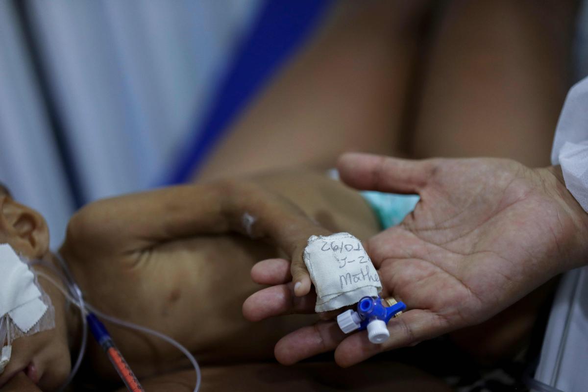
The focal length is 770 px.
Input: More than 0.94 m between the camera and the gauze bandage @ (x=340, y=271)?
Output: No.
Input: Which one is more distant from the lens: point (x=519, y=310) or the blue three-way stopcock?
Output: Point (x=519, y=310).
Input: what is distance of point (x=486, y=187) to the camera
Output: Approximately 0.545 m.
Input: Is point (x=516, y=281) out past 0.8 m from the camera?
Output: No.
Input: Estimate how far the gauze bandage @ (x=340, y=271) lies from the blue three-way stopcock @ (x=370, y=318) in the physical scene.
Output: Approximately 0.033 m.
